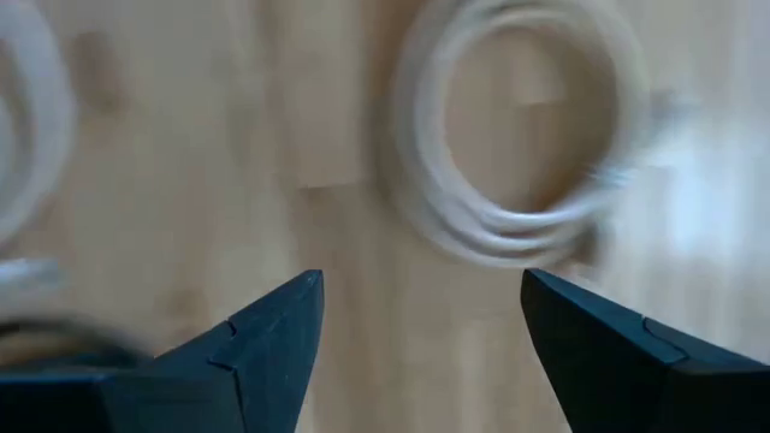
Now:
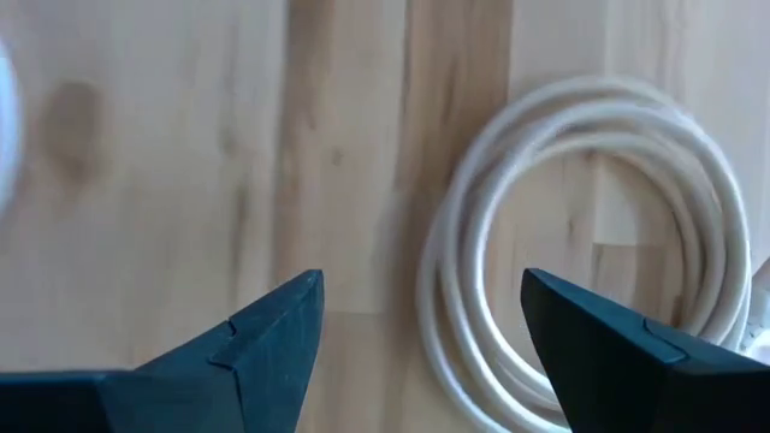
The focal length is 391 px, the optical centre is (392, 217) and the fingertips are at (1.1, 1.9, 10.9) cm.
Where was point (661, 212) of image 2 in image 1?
[575, 72]
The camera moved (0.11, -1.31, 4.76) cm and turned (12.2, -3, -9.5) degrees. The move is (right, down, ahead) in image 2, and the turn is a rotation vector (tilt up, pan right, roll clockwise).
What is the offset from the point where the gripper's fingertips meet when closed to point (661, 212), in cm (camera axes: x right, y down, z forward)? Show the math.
Same point in image 1: (575, 72)
Lens distortion: small
Corrected for the turn = (575, 72) rotated by (-12.2, 3, 9.5) degrees = (606, 191)
Shift in x = 606 - 661 = -55 px
Pixels from centre = 606 - 392 = 214 px
Depth = (focal length * move right - pixels from centre * move ahead) / shift = (391 * 0.11 - 214 * 4.76) / (-55) = (43.01 - 1018.64) / (-55) = -975.63 / (-55) = 17.7 cm
Right of the camera ~ 12.3 cm
Down from the camera ~ -0.2 cm
From the fingertips = (right, down, depth) - fingertips = (12.3, -0.2, 17.7) - (1.1, 1.9, 10.9) = (11.2, -2.1, 6.8) cm
If I closed now, would that point be between the fingertips? no
